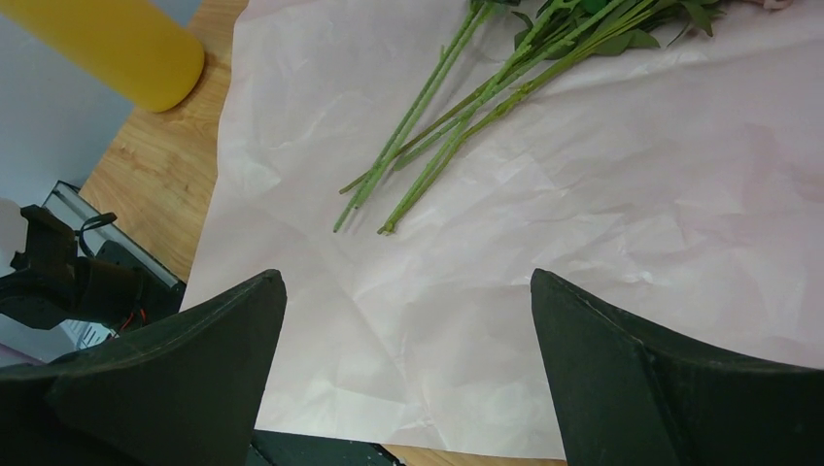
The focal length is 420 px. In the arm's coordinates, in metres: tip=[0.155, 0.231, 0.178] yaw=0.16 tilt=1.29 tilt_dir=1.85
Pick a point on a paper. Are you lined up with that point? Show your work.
Paper: at (639, 186)
Spot straight below the gripper: (497, 338)
Gap right in the image ≈ 0.108 m
Gap up in the image ≈ 0.095 m
Image right, in the arm's axes = (cos(yaw), sin(yaw)) = (cos(0.16), sin(0.16)) = (0.987, 0.159)
Image up, in the arm's axes = (-sin(yaw), cos(yaw)) = (-0.159, 0.987)
Move = gap right × image right + gap up × image up = 0.108 × (0.987, 0.159) + 0.095 × (-0.159, 0.987) = (0.091, 0.111) m
Target = tip + move = (0.155, 0.231) + (0.091, 0.111) = (0.246, 0.342) m
Length of the move = √(0.091² + 0.111²) = 0.144 m
Lined up (within 0.02 m)? 0.144 ≥ 0.02, so no
